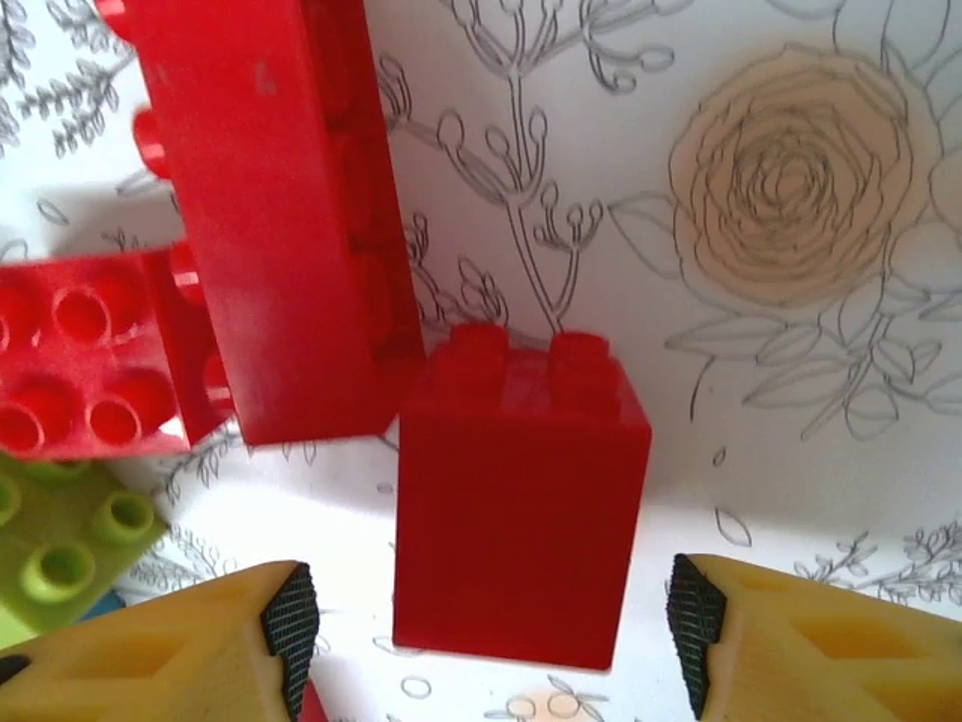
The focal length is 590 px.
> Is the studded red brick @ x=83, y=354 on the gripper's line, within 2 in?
nope
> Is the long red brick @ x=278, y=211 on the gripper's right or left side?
left
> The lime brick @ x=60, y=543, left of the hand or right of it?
left
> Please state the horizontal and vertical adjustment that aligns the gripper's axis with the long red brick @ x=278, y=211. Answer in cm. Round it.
left 3 cm, then up 6 cm
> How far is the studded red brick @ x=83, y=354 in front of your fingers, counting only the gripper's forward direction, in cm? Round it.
1 cm
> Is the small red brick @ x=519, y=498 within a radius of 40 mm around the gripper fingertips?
yep
